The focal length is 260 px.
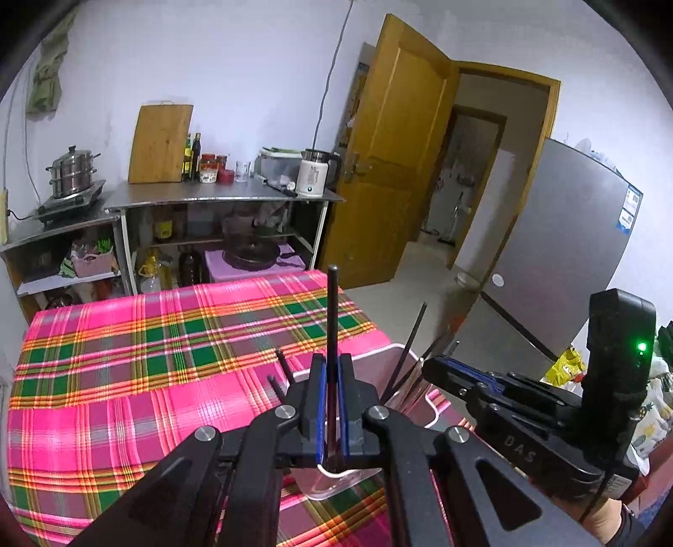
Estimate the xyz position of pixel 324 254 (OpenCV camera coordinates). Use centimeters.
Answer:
(-6.0, -25.2, 164.0)

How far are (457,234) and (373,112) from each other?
304.4 centimetres

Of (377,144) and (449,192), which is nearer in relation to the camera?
(377,144)

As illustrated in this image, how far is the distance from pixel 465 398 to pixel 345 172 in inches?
55.83

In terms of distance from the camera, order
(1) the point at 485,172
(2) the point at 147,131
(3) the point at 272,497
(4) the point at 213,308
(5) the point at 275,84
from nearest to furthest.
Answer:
(3) the point at 272,497, (4) the point at 213,308, (2) the point at 147,131, (5) the point at 275,84, (1) the point at 485,172

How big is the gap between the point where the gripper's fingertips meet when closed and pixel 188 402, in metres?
0.28

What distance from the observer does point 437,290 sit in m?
2.37

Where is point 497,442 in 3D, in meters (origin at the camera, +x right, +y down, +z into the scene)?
(0.081, 0.074, 0.094)

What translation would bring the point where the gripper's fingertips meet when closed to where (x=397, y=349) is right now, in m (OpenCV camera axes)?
(0.074, 0.029, 0.160)

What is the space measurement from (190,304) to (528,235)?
116.0cm

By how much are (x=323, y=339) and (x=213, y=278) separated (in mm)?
944

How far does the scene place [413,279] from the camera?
2.44 meters

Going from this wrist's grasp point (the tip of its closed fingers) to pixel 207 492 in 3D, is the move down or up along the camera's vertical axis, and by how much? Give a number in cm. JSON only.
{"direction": "down", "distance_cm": 1.6}

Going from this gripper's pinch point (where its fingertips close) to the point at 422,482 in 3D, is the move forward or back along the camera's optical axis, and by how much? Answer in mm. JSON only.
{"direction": "back", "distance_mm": 80}

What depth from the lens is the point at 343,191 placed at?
1.42m

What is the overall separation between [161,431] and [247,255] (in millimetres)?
1140

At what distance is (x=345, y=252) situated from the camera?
172.0 centimetres

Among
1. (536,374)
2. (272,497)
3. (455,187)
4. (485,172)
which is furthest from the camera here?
(455,187)

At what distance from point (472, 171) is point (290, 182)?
3209 millimetres

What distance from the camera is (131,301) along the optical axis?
0.41 m

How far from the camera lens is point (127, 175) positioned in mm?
973

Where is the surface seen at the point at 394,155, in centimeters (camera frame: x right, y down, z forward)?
(39.3, -89.1, 145.7)

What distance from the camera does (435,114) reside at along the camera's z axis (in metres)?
1.39

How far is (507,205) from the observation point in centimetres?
217.2

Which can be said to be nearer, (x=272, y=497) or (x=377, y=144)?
(x=272, y=497)

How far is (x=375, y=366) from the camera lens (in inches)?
11.18

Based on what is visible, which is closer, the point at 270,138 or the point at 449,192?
the point at 270,138
